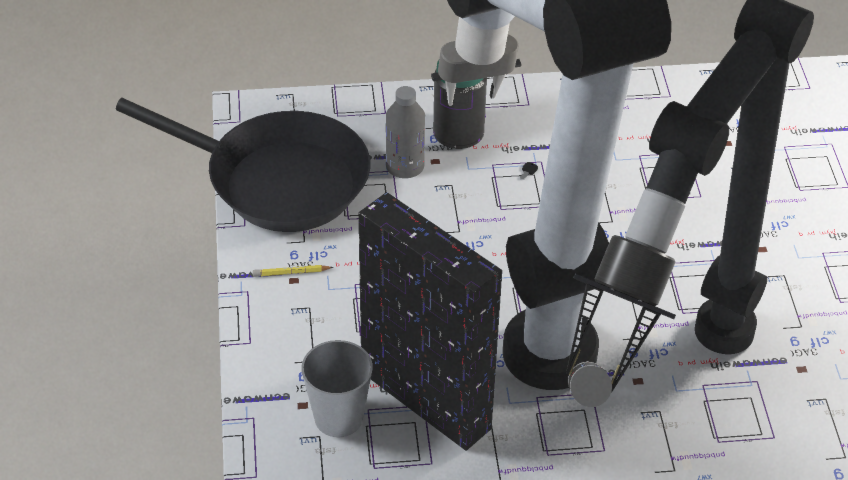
the bottle at x=405, y=135 z-depth:
8 feet
the cup at x=337, y=377 distance from viewpoint:
8 feet
depth of the pencil at x=290, y=270:
8 feet
the pan at x=278, y=165 depth from viewpoint:
9 feet
point x=362, y=307 camera distance:
7 feet
